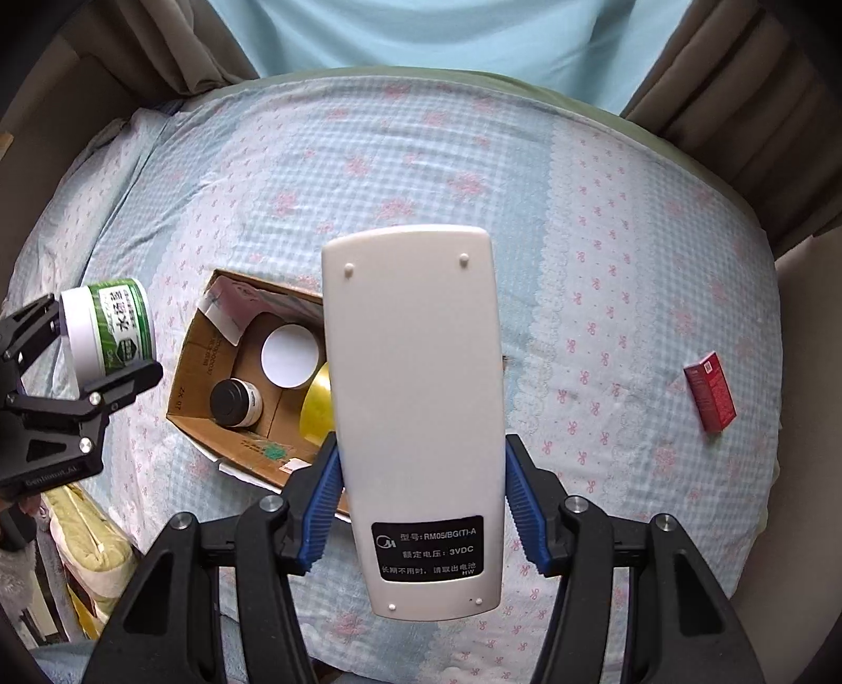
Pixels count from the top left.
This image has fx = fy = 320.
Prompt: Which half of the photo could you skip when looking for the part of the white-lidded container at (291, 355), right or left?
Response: Right.

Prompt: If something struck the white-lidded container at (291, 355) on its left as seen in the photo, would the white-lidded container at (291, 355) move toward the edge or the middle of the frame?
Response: The middle.

